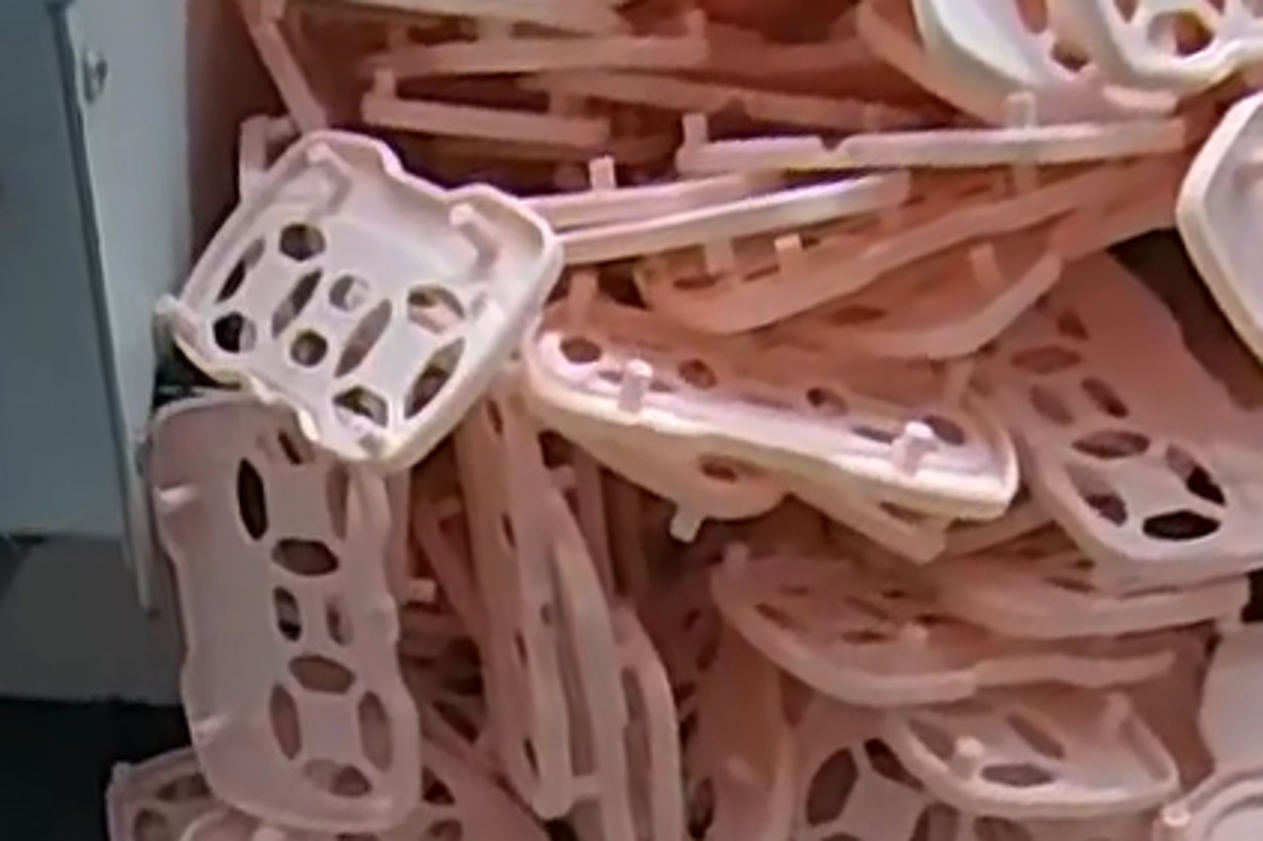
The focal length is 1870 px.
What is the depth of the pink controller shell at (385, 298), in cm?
34.9
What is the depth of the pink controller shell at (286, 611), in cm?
36.7
